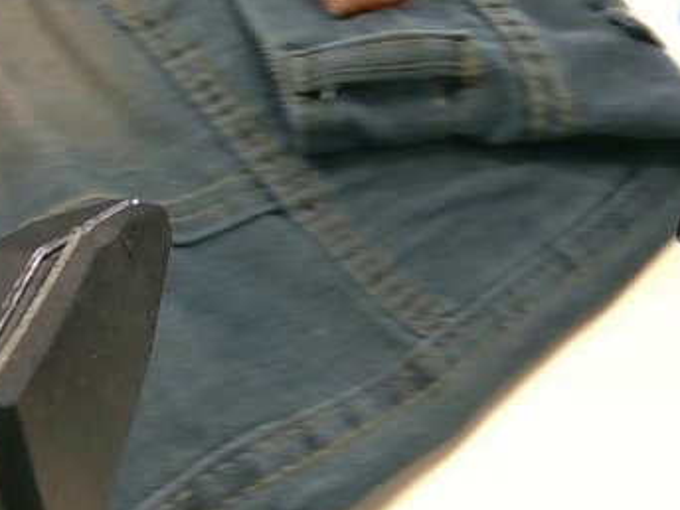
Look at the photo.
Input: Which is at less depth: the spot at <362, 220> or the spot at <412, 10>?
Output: the spot at <362, 220>
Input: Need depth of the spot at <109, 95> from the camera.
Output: 20.2 centimeters
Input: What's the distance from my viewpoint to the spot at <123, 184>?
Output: 19.0 centimeters
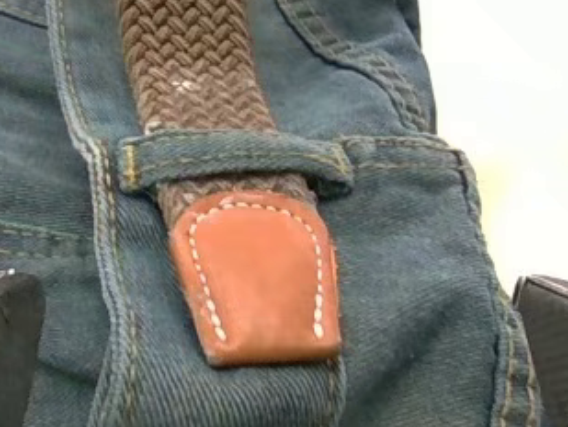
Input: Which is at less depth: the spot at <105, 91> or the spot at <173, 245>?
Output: the spot at <173, 245>
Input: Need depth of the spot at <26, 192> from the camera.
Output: 16.5 centimeters
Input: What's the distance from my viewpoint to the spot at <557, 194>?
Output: 23.7 centimeters
